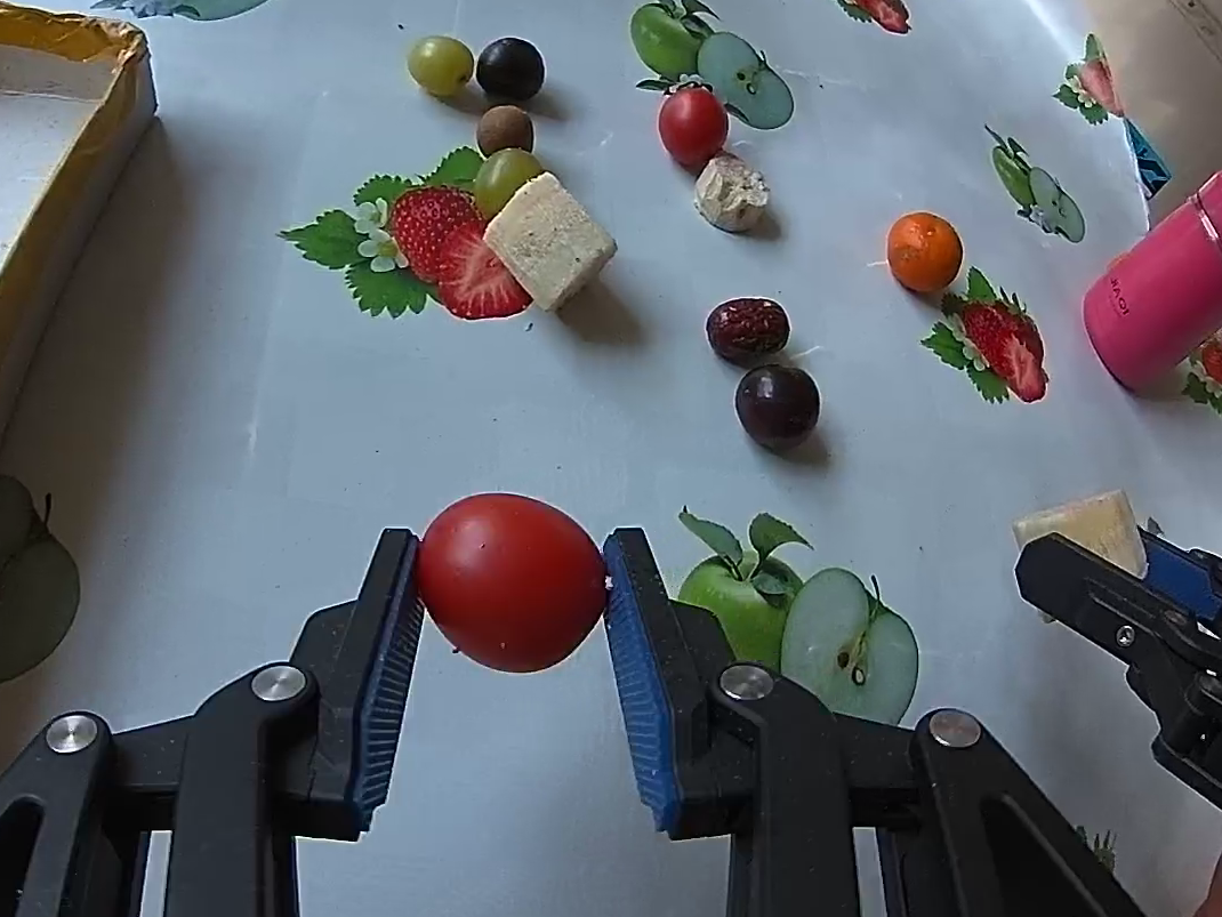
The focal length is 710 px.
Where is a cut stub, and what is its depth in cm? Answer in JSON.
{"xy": [730, 192], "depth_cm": 26.4}
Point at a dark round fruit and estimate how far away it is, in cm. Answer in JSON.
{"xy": [511, 69], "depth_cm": 26.3}
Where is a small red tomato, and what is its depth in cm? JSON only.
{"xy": [692, 123], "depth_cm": 26.9}
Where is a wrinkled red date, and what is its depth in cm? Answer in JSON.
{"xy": [748, 328], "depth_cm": 22.9}
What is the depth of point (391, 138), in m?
0.253
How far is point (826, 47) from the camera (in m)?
0.353
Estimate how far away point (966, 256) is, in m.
0.304
